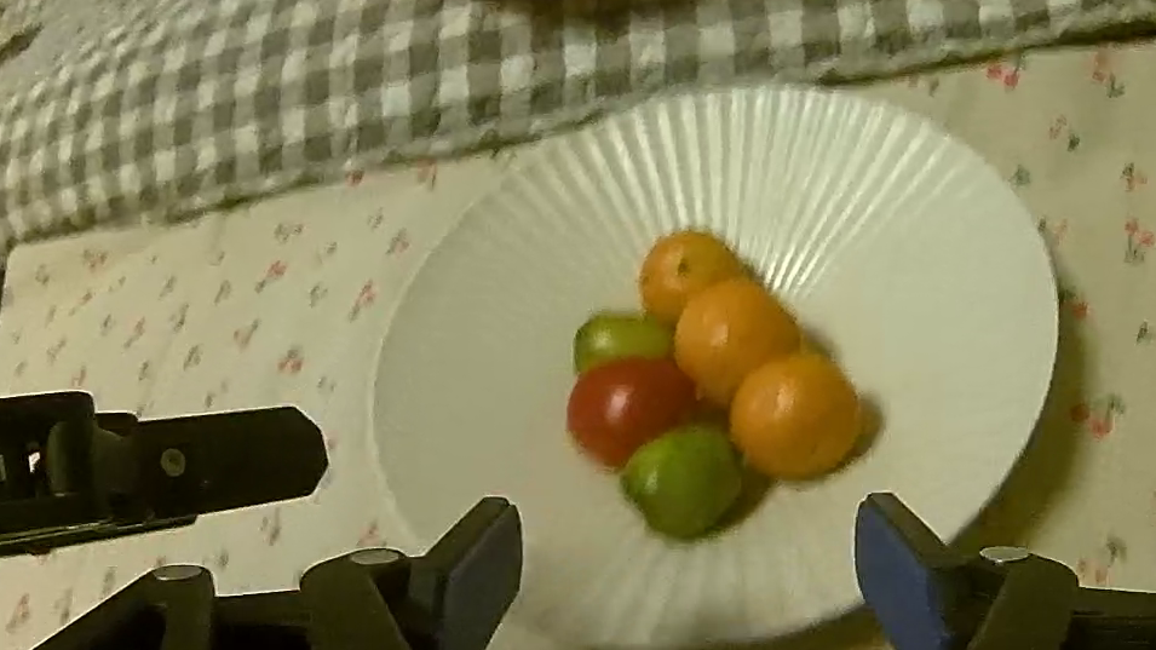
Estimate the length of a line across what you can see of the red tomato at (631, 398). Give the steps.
Physical size ≈ 3.7 cm
Opposite edges: (574, 437), (678, 366)
Apparent size = √((678 - 574)² + (437 - 366)²) = 126 px
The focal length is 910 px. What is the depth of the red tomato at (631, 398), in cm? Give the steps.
Depth = focal length · physical size / apparent size = 910 · 3.7 / 126 = 26.7 cm
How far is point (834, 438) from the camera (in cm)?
23.6
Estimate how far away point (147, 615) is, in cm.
7.4
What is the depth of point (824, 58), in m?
0.368
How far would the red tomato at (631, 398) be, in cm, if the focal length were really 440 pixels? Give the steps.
Depth = focal length · physical size / apparent size = 440 · 3.7 / 126 = 12.9 cm
